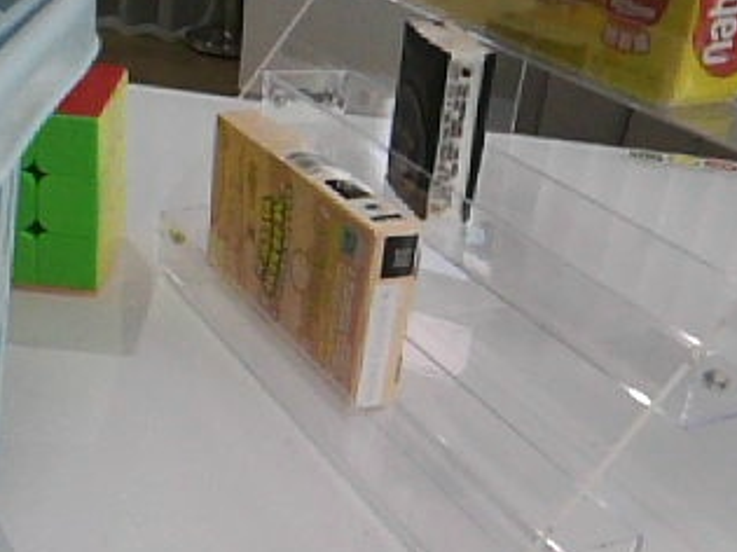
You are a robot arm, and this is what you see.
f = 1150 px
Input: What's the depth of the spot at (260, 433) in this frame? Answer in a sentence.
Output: That's 47.2 cm.
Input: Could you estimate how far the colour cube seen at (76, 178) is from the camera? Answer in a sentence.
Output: It's roughly 53.6 cm from the lens.
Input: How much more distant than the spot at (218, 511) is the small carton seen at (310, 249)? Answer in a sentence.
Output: It's 8.0 cm farther away.
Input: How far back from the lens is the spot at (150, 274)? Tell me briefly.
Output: Maybe 59.5 cm.
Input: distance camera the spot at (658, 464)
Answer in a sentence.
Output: The spot at (658, 464) sits about 49.2 cm away.
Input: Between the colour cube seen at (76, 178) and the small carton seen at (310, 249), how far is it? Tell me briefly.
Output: Around 12.2 cm.
